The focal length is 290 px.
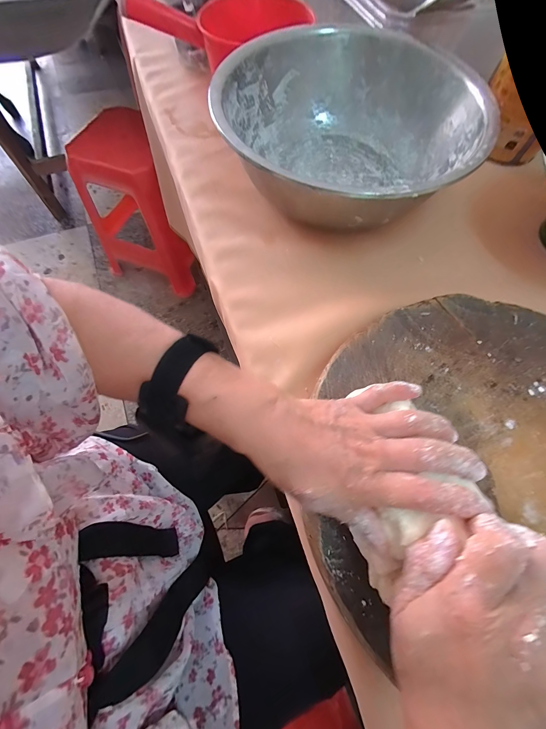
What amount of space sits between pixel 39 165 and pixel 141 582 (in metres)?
1.570

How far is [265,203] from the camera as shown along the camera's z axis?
1.409 feet

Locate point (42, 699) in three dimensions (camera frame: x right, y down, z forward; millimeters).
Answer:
(-113, 164, 144)

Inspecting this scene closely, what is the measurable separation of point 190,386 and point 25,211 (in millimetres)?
1784

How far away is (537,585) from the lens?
144mm

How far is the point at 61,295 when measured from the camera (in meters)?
0.206

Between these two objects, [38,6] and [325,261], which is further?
[38,6]

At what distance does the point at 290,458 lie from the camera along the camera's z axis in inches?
7.62

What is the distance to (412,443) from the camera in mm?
191

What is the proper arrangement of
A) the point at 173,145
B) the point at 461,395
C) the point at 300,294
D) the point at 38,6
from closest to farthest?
the point at 461,395 < the point at 300,294 < the point at 173,145 < the point at 38,6

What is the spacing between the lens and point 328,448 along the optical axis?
0.636 feet

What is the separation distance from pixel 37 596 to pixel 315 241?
41.7 cm

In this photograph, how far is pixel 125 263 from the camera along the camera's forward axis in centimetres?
118.0

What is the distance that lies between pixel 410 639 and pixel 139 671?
21.7 centimetres

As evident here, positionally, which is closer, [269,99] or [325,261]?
[325,261]

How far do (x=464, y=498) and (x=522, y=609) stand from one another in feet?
0.164

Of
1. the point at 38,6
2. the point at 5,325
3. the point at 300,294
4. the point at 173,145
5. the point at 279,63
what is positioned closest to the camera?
the point at 5,325

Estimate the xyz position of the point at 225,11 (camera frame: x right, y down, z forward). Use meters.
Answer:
(-0.076, -0.567, 0.473)

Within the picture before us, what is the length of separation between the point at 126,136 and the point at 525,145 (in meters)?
0.923

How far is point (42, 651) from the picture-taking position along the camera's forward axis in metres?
0.150

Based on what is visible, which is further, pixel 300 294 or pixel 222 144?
pixel 222 144

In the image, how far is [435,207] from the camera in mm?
423

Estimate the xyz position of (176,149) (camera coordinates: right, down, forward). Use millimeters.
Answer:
(-155, -346, 473)
